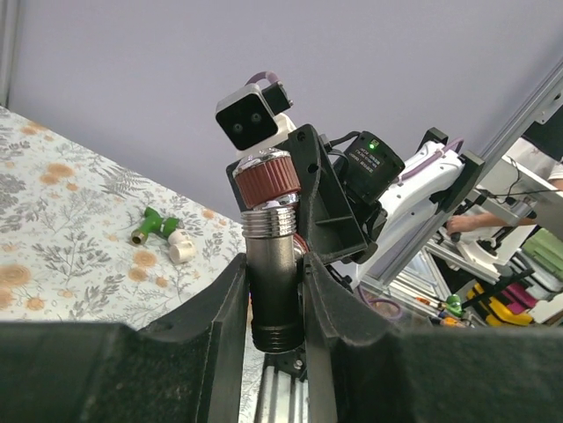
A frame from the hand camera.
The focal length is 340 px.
Input: If the camera faces along -z, as in OpenGL, which would have the smaller z coordinate, the ribbed red knob at x=265, y=181 or the small silvery threaded fitting at x=268, y=229?
Output: the ribbed red knob
Input: Suppose a depth sensor read the small silvery threaded fitting at x=268, y=229 as exactly as far away as the ribbed red knob at x=265, y=181, and the reading for the ribbed red knob at x=265, y=181 was accurate. Was the reading for the small silvery threaded fitting at x=268, y=229 too low or too high?
Output: too high
